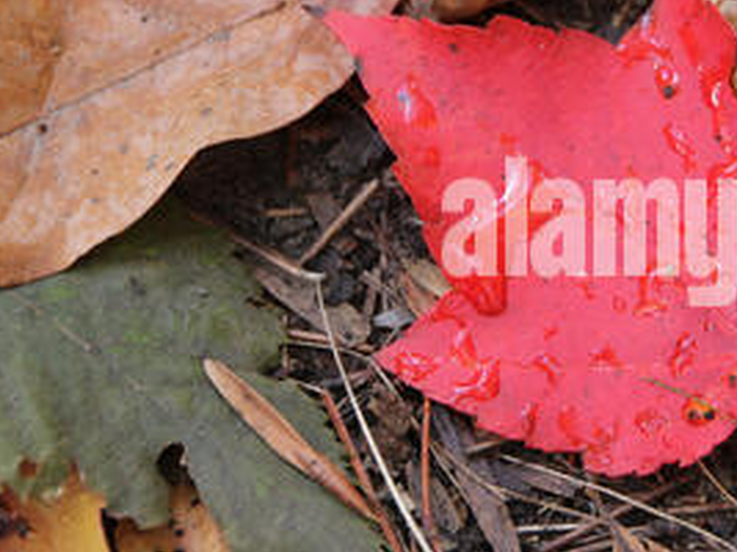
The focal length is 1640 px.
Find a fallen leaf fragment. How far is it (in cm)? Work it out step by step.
Pixel: (586, 136)
Edges: (476, 31), (730, 429)
Apparent size = √((730 − 476)² + (429 − 31)²) = 472 px
Real size ≈ 6.7 cm
Distance = focal length × real size / apparent size = 1640 × 6.7 / 472 = 23.3 cm
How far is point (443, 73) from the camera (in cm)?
23.4
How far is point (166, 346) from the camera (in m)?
0.238
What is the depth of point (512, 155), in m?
0.236
